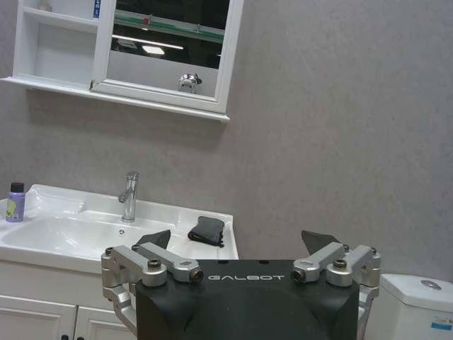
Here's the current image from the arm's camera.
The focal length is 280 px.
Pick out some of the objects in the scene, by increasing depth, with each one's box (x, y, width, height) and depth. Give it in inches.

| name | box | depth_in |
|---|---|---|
| white vanity cabinet | [0, 295, 76, 45] | 26.3 |
| purple bottle | [6, 183, 19, 39] | 33.0 |
| white sink | [0, 185, 238, 88] | 37.1 |
| white vanity cabinet | [2, 0, 241, 122] | 37.9 |
| black folded cloth | [188, 216, 36, 32] | 38.1 |
| chrome faucet | [118, 171, 21, 51] | 39.6 |
| white toilet | [365, 274, 88, 66] | 40.0 |

